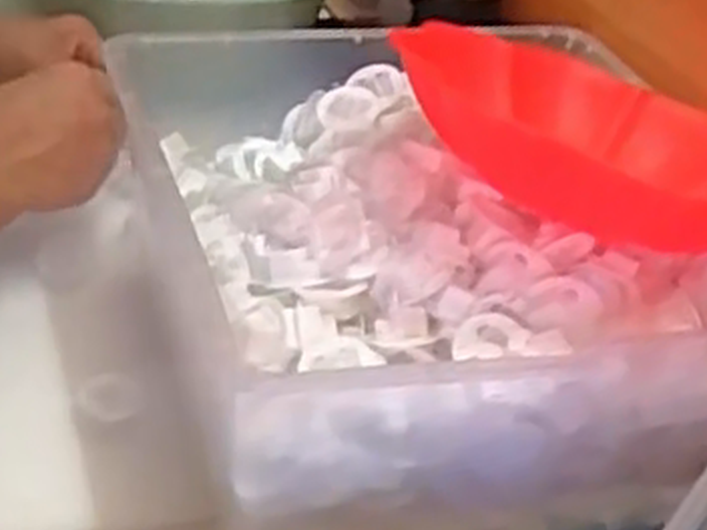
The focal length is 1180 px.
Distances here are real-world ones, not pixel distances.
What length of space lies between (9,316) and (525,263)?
302mm

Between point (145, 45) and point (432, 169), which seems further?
point (145, 45)

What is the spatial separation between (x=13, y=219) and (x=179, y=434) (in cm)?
16.5

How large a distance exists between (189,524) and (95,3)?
0.418 meters

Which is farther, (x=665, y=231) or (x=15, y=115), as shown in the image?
(x=15, y=115)

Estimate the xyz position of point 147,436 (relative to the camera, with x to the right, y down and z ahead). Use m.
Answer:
(-0.103, 0.085, 0.592)

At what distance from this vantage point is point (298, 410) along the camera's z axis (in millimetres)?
468

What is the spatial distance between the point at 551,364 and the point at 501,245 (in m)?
0.074

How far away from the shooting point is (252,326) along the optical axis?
499mm

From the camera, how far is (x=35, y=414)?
0.597 metres

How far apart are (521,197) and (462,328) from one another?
70mm

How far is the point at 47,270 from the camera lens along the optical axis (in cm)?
70.5

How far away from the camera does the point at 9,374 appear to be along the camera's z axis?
61.4 centimetres

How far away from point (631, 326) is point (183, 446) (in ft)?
0.753

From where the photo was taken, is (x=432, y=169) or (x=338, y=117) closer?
(x=432, y=169)

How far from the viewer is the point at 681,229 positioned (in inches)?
20.69

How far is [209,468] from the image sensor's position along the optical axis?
0.588m

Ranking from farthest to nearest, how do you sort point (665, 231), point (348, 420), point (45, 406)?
1. point (45, 406)
2. point (665, 231)
3. point (348, 420)

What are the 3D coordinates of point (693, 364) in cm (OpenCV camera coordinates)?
(14.0, 4.0, 49.9)

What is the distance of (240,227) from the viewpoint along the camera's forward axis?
0.561 m

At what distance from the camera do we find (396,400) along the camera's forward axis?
1.552 ft

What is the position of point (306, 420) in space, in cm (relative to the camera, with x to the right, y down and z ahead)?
(-1.9, 6.1, 46.9)

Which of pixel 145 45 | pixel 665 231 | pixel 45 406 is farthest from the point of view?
pixel 145 45
